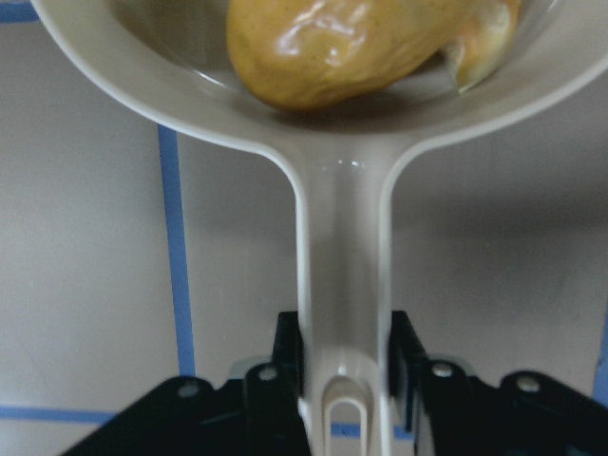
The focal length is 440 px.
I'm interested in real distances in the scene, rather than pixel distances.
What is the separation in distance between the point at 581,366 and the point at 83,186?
0.286 m

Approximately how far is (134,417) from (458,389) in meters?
0.071

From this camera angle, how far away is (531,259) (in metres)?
0.228

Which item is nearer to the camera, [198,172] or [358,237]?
[358,237]

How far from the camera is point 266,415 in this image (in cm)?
8.5

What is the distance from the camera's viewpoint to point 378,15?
138 millimetres

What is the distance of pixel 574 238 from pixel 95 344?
26.9 cm

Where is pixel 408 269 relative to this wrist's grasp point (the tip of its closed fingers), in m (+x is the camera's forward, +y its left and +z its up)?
(0.075, -0.040, 0.016)

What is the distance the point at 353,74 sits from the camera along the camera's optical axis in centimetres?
15.0

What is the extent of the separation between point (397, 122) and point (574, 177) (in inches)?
4.30

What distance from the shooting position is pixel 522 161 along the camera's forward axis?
0.711ft

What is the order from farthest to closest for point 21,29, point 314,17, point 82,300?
point 82,300 > point 21,29 > point 314,17

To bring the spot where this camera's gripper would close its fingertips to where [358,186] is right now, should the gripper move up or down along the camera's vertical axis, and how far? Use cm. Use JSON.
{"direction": "up", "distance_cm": 5.2}

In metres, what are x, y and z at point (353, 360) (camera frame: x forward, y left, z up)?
(0.151, -0.014, -0.045)

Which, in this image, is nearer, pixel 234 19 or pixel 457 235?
pixel 234 19

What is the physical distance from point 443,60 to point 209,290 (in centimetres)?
16.4

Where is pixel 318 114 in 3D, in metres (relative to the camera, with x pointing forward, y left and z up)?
(0.176, -0.003, 0.044)

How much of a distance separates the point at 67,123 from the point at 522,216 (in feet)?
0.778

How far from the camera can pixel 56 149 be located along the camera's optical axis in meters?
0.233

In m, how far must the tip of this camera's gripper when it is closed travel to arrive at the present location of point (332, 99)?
0.085

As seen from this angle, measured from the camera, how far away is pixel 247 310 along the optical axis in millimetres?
247

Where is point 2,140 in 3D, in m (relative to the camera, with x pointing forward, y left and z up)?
(0.234, 0.163, 0.046)

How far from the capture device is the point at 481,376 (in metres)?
0.246

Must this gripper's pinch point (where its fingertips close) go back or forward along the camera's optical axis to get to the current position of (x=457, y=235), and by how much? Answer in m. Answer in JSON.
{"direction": "forward", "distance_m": 0.069}

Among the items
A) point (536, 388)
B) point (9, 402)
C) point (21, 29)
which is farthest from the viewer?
point (9, 402)

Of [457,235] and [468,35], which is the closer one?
[468,35]

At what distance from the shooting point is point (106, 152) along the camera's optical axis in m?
0.231
